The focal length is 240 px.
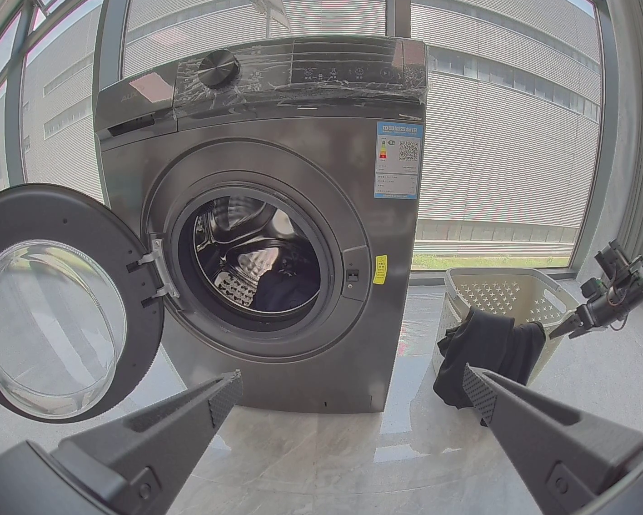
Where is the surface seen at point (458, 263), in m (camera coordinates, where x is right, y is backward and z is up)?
(0.793, -1.236, -0.037)

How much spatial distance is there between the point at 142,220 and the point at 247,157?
0.25m

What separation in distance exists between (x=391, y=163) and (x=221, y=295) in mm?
465

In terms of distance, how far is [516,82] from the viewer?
2.566 ft

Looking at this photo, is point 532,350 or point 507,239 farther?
point 507,239

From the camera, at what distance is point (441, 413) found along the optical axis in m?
0.56

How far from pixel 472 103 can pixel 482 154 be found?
0.27 metres

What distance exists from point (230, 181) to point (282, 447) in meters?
0.64

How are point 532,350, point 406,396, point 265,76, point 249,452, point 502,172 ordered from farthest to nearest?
point 502,172 > point 406,396 > point 249,452 > point 532,350 > point 265,76

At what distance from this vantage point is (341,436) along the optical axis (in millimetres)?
542

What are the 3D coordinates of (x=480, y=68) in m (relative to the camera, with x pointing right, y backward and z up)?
(0.744, -0.791, 0.923)

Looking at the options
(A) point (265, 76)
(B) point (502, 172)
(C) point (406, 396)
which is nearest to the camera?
(A) point (265, 76)

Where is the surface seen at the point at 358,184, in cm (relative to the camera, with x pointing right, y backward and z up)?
(5.3, -33.3, 10.7)

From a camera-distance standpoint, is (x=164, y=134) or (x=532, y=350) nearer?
(x=164, y=134)

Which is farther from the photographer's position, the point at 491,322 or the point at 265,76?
the point at 491,322

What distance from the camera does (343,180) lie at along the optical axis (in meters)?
0.33

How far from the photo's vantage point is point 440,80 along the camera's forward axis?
2.801 feet

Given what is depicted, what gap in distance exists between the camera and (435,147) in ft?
3.25

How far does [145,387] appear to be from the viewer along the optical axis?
0.66m

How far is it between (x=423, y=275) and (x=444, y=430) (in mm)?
823

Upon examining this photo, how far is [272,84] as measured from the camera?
0.28 m

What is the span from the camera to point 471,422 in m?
0.51

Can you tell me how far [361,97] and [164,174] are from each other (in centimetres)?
33.9
